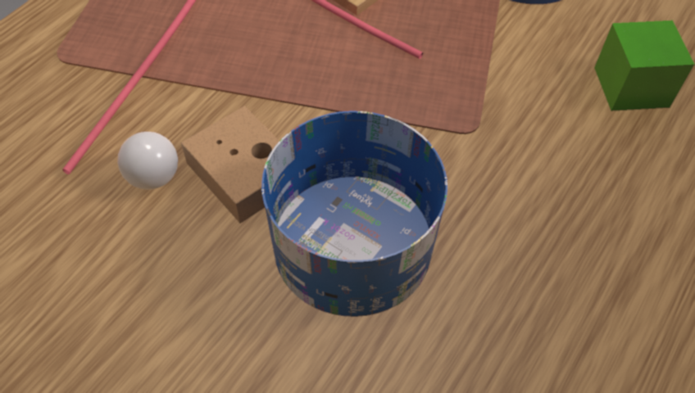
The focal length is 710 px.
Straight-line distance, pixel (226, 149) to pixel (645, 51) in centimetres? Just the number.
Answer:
33
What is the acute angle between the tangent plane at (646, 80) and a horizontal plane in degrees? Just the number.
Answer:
90
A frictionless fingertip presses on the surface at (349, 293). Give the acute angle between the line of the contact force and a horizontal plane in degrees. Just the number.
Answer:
1
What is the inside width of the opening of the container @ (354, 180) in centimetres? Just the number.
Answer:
11
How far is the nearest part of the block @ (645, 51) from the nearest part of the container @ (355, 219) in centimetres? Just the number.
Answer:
19
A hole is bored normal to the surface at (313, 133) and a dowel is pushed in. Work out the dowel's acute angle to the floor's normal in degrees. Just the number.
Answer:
89
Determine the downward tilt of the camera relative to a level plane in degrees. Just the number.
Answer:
55
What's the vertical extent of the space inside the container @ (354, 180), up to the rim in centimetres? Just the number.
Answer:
7
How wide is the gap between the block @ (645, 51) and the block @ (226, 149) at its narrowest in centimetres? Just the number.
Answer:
26
